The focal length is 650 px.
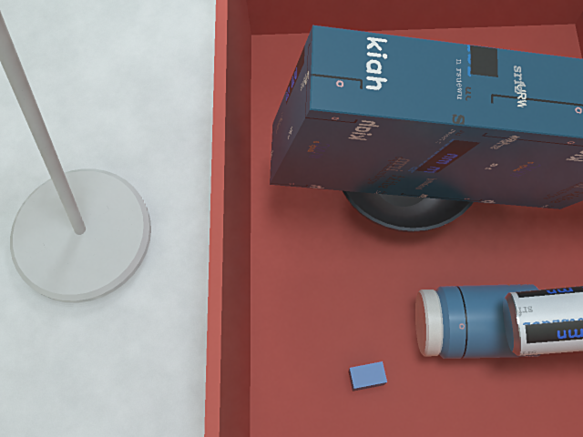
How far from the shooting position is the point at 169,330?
65.2 centimetres

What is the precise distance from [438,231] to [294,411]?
0.23m

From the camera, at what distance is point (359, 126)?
1.442ft

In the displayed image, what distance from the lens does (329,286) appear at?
0.66m

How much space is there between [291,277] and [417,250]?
13.4 centimetres

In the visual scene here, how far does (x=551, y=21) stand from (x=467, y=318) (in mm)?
394

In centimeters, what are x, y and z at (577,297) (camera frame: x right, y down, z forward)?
(23.2, 6.4, 52.5)

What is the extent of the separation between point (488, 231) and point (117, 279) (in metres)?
0.39

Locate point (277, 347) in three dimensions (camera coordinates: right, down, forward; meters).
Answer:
(-0.014, 0.127, 0.640)

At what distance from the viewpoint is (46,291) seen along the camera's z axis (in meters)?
0.65

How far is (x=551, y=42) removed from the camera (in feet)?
2.48

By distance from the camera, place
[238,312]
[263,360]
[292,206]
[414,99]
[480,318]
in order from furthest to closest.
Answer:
[292,206] → [263,360] → [480,318] → [238,312] → [414,99]

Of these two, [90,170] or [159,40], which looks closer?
[90,170]

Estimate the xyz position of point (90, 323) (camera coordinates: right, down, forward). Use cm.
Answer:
(-20.4, 10.7, 65.7)

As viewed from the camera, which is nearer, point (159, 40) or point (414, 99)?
point (414, 99)

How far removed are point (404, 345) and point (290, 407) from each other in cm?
12.7

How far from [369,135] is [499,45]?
1.251ft

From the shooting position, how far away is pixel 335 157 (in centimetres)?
50.8

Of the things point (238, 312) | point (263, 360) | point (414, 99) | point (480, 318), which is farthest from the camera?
point (263, 360)

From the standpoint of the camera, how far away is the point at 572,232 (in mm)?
673

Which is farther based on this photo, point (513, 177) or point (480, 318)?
point (480, 318)

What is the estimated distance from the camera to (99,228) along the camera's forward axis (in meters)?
0.67

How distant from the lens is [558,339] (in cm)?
52.1
